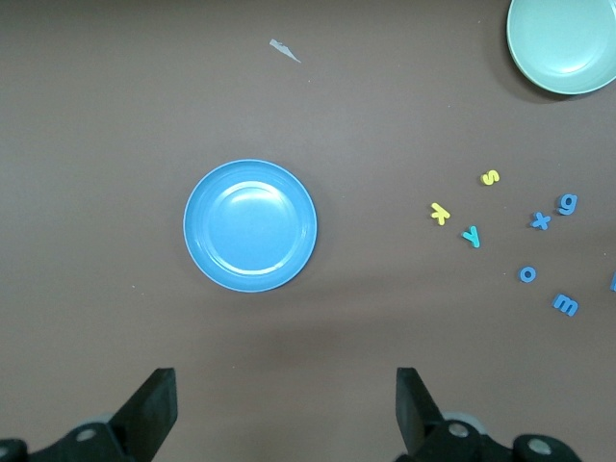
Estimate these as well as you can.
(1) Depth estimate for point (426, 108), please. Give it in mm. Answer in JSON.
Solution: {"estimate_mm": 566}
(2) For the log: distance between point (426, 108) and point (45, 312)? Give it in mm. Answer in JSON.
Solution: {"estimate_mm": 672}
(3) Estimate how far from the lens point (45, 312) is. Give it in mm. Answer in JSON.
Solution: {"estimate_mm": 581}
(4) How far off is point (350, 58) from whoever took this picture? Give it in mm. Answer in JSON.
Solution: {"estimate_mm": 557}
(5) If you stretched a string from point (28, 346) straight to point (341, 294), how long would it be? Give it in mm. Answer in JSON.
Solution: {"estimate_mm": 502}
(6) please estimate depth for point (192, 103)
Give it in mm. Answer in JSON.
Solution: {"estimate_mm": 558}
